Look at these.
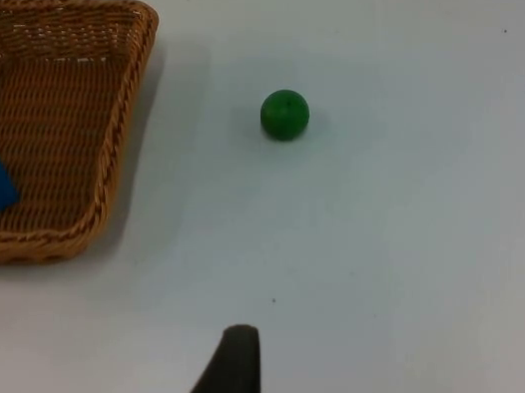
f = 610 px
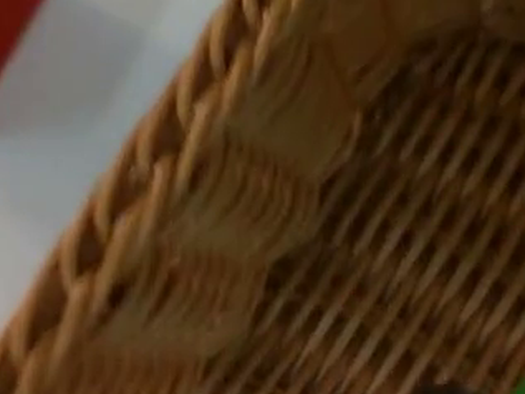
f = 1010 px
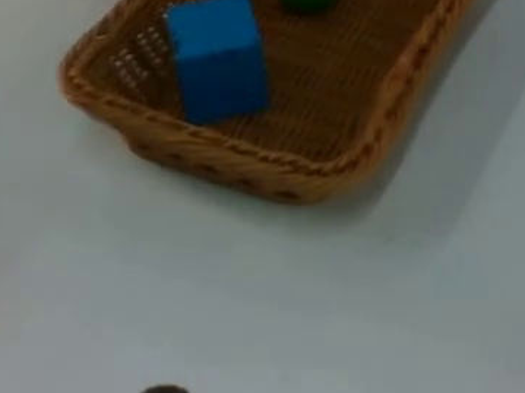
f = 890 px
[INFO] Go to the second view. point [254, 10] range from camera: 180 millimeters
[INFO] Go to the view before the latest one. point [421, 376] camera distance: 212 millimeters
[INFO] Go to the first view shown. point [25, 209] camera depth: 488 millimeters
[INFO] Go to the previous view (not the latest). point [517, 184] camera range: 222 millimeters
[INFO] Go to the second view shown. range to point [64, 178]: 242 millimeters
